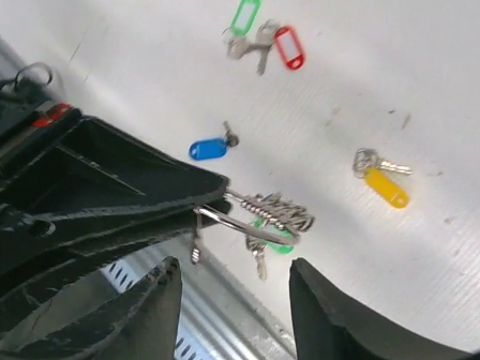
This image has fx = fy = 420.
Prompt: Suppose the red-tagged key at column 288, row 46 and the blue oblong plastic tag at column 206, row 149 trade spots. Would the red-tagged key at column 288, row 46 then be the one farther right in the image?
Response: no

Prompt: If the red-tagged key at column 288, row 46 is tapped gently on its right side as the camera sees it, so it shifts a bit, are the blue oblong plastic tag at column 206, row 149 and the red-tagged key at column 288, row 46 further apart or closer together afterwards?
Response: closer together

